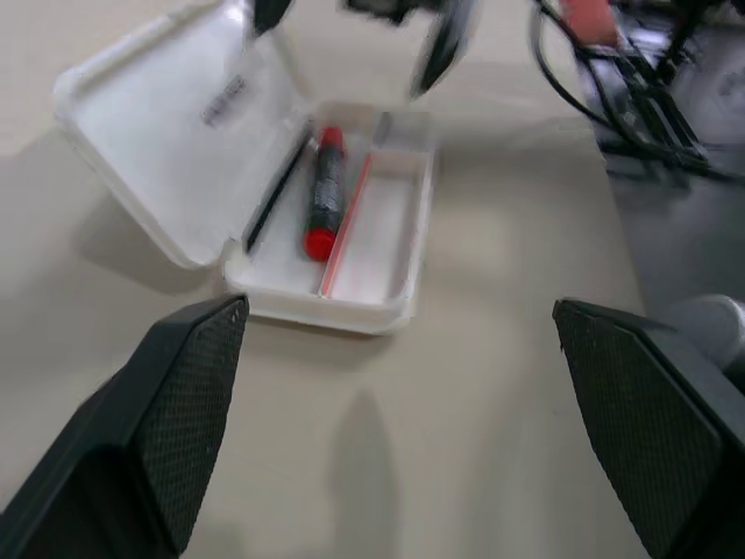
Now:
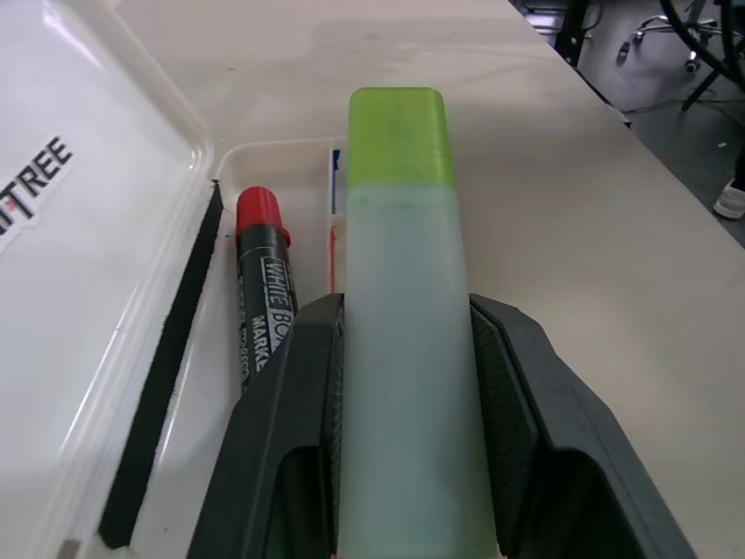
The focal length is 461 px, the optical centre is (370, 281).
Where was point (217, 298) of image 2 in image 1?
[299, 182]
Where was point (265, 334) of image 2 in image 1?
[322, 195]
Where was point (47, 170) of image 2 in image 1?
[235, 91]
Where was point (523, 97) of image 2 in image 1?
[532, 104]
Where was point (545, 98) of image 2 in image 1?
[547, 108]
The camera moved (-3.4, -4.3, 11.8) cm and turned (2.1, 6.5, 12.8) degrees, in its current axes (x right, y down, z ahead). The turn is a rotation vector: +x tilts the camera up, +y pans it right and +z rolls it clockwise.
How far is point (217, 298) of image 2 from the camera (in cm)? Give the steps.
In image 1: (299, 182)
Lens distortion: small
Without the rotation = (299, 182) rotated by (-2.1, -6.5, -12.8) degrees = (226, 221)
Parallax in y = 221 - 298 = -77 px
Pixels from centre = 221 - 281 = -60 px
Depth = (focal length * move down - pixels from centre * move ahead) / parallax = (461 * (-4.3) - (-60) * 11.8) / (-77) = (-1982.3 - (-708)) / (-77) = -1274.3 / (-77) = 16.5 cm
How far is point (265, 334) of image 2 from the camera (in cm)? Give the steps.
In image 1: (322, 195)
Lens distortion: small
Without the rotation = (322, 195) rotated by (-2.1, -6.5, -12.8) degrees = (253, 229)
Parallax in y = 229 - 334 = -105 px
Pixels from centre = 229 - 281 = -52 px
Depth = (focal length * move down - pixels from centre * move ahead) / parallax = (461 * (-4.3) - (-52) * 11.8) / (-105) = (-1982.3 - (-613.6)) / (-105) = -1368.7 / (-105) = 13.0 cm
